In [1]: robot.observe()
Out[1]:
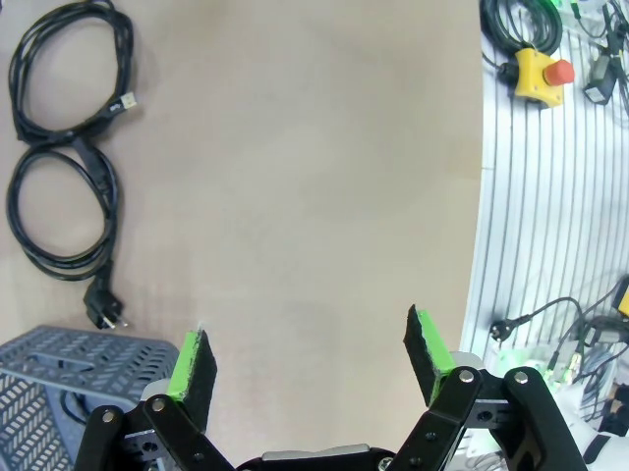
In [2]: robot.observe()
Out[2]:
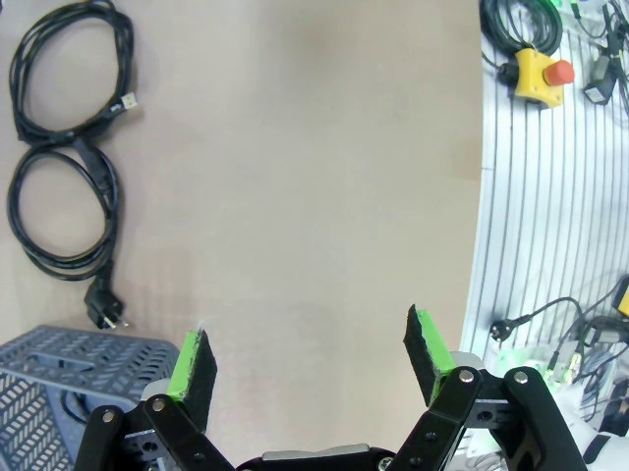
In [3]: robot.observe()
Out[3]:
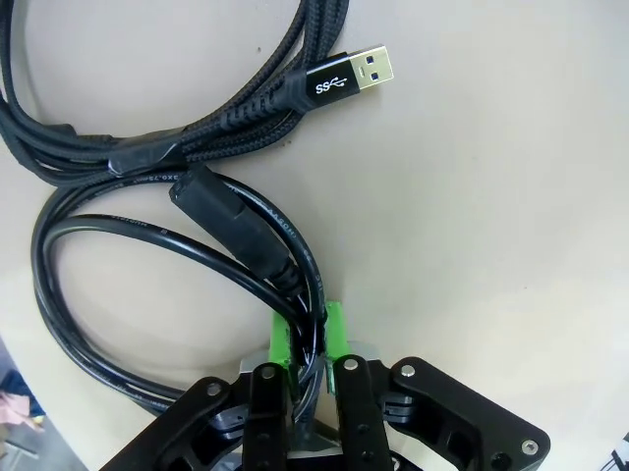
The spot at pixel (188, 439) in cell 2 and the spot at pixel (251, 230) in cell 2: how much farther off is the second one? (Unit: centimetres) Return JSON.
{"estimate_cm": 25.4}
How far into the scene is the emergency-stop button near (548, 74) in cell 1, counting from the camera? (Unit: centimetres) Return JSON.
{"estimate_cm": 39.6}
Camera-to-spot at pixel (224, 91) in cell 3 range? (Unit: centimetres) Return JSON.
{"estimate_cm": 12.5}
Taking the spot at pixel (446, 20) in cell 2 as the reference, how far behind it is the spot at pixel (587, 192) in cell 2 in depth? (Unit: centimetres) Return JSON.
{"estimate_cm": 19.4}
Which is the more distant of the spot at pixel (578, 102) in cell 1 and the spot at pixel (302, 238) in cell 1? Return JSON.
{"estimate": "spot at pixel (578, 102) in cell 1"}
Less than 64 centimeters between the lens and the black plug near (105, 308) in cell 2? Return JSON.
{"estimate": true}
